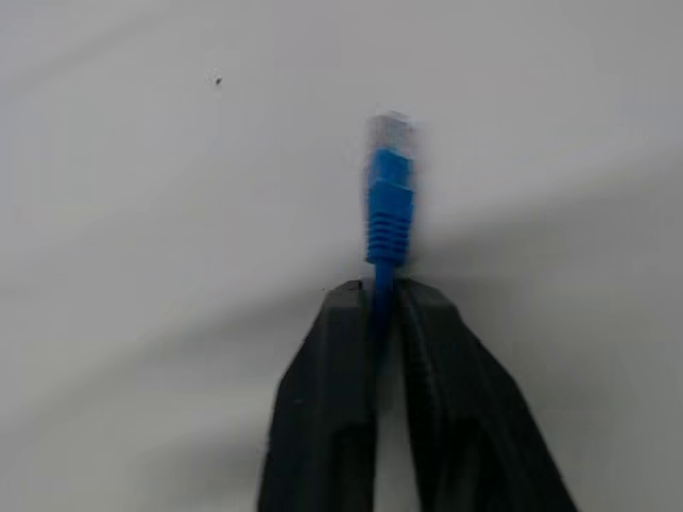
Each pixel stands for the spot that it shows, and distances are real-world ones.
Q1. Based on this photo, what's the distance between point 386,156 and point 336,291? A rough figure will do.
A1. ~4 centimeters

Q2. Based on this photo, what's the distance between point 340,246 and point 368,128? A rough figure will do.
A2. ~3 centimeters

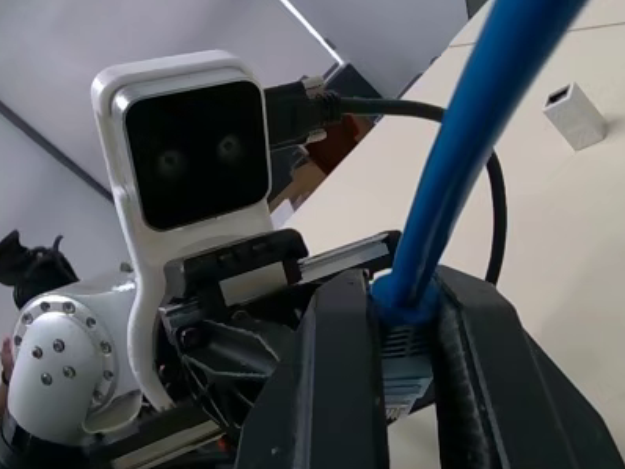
Q3. Based on this photo, what's the distance between point 214,247 and point 124,457? A rough figure will do.
A3. ~8 centimeters

Q4. Based on this photo, what's the distance between point 178,389 and point 453,394? A rough figure will do.
A4. ~13 centimeters

